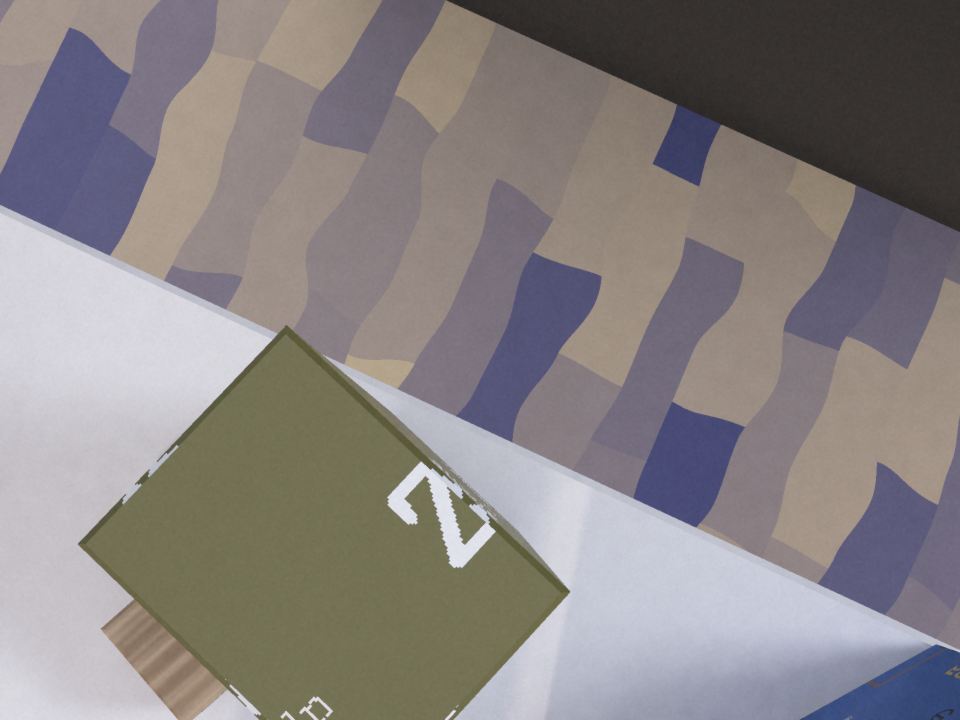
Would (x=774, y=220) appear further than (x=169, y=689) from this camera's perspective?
Yes

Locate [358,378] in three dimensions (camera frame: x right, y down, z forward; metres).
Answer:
(-0.031, 0.005, 0.337)

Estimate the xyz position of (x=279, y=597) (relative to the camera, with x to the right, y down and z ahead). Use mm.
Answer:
(-22, 26, 146)

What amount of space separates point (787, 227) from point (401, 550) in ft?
3.27

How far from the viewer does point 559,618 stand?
0.33 metres

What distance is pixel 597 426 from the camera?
1.08m

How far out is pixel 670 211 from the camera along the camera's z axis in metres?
1.10

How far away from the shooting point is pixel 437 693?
145 mm

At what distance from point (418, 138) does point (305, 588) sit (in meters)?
0.98

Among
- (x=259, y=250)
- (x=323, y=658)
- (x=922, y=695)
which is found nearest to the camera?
(x=323, y=658)

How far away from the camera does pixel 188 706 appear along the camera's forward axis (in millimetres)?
300

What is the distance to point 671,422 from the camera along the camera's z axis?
1085 millimetres

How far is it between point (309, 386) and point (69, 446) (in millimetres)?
206

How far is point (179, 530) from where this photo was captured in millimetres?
147

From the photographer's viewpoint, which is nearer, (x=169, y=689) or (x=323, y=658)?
(x=323, y=658)

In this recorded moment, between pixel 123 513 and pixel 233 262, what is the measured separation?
96.8cm

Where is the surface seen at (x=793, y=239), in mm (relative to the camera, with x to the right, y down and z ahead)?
(260, -100, 1099)

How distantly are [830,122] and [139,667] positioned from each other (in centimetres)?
81.3

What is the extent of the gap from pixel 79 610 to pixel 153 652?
4.0 centimetres

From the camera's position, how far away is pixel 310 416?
0.15 metres

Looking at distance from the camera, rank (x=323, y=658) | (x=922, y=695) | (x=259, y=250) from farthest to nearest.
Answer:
1. (x=259, y=250)
2. (x=922, y=695)
3. (x=323, y=658)

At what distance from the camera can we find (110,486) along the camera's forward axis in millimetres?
334

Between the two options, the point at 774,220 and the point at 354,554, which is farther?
the point at 774,220
